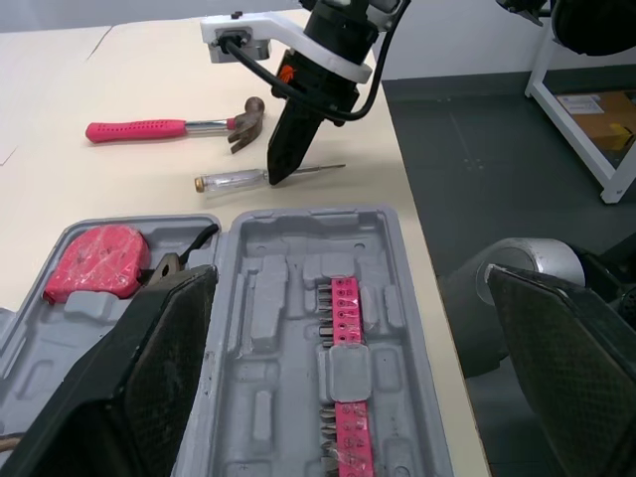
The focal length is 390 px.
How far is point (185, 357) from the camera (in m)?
0.08
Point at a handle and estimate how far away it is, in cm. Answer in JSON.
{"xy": [160, 128], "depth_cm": 38.2}
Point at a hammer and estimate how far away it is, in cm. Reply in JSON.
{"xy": [245, 126], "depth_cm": 37.3}
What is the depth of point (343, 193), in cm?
31.9
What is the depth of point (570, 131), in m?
1.38
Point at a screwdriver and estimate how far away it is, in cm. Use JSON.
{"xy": [211, 183], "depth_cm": 32.6}
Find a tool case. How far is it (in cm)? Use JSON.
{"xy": [270, 375], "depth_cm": 21.8}
